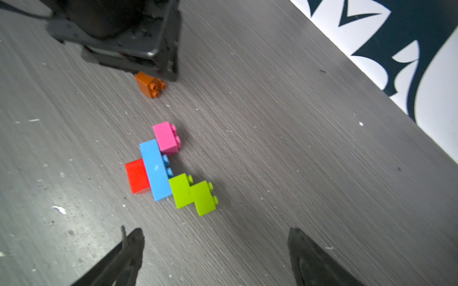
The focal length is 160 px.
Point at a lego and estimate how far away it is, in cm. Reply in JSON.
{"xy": [156, 163], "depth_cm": 17.9}
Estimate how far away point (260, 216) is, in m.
0.210
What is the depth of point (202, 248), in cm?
18.9
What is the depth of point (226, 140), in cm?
23.5
